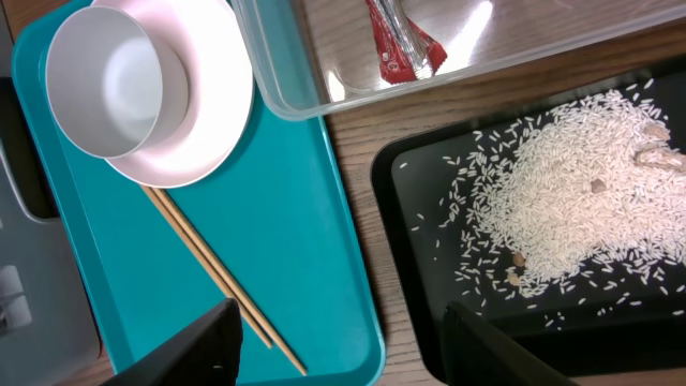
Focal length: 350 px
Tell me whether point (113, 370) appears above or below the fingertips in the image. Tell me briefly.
In the image, point (113, 370) is below the fingertips.
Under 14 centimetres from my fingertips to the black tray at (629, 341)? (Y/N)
N
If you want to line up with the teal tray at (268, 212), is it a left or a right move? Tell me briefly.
left
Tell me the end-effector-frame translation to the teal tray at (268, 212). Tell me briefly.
Shift 6.6 centimetres left, 7.7 centimetres down and 20.6 centimetres forward.
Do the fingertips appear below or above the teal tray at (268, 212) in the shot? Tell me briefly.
In the shot, the fingertips are below the teal tray at (268, 212).
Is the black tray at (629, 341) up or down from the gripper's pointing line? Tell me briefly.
The gripper should go down.
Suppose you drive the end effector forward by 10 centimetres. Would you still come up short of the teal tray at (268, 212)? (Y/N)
Y
